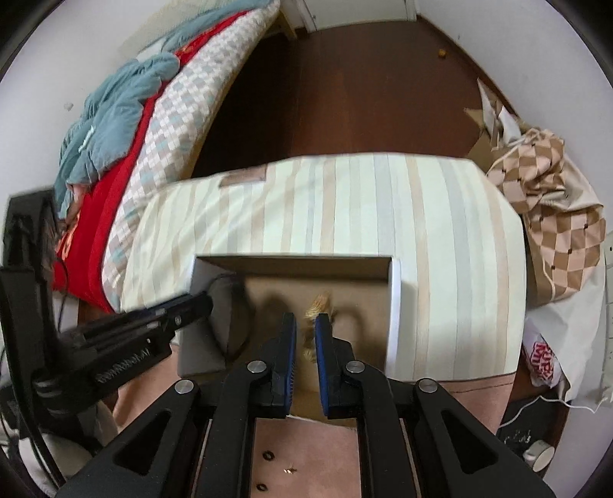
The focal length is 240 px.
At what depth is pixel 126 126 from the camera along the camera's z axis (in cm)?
41.4

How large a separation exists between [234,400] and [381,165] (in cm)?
25.8

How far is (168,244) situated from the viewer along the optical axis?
12.58 inches

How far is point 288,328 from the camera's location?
0.346 feet

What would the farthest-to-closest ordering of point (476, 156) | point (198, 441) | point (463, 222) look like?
point (476, 156) > point (463, 222) > point (198, 441)

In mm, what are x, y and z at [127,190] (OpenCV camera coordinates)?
(-392, -155, 396)

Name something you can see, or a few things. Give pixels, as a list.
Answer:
- gold bracelet (320, 303)
- checkered bag (551, 215)
- gold stud (289, 470)

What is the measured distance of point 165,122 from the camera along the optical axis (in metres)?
0.446

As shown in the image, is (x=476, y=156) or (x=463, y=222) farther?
(x=476, y=156)

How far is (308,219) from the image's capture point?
0.256 meters

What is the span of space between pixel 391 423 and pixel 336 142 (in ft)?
3.041

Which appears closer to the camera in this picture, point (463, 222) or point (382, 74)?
point (463, 222)

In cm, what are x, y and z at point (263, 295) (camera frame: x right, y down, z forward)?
(-4.4, 3.7, 24.7)

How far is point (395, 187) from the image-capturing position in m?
0.229

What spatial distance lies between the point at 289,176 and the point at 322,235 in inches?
3.58

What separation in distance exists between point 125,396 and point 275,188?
419 millimetres

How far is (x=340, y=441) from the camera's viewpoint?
18.1 cm

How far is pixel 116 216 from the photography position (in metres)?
0.373
